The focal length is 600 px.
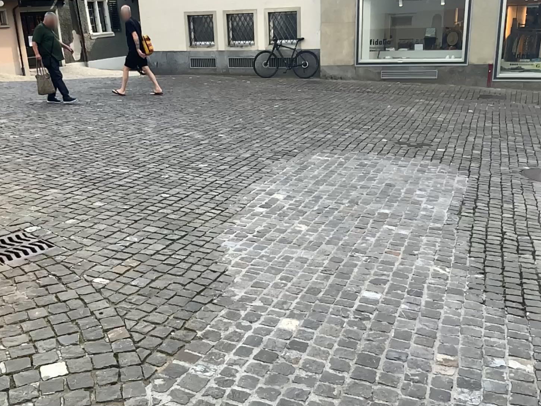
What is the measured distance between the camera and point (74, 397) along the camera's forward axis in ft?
7.76

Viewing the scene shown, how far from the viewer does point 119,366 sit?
259 centimetres

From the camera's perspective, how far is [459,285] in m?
3.74

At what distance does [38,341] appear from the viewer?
278cm

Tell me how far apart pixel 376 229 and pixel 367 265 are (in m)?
0.78

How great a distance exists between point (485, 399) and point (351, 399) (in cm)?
57

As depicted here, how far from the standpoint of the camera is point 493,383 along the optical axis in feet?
8.69

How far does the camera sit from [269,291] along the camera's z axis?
3.44 meters

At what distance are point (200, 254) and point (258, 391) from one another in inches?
62.3

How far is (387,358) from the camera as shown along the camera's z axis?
281 centimetres

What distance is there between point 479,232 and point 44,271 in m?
3.28

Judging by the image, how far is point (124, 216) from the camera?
466 cm

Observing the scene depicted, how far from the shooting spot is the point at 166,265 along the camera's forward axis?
12.2ft

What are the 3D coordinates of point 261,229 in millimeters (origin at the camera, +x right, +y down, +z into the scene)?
(-67, 203, 4513)

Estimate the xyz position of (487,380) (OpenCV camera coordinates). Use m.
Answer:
(0.96, 0.79, 2.67)

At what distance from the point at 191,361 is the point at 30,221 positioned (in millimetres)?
2406

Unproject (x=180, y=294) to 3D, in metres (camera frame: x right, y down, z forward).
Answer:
(-0.51, 0.52, 3.34)
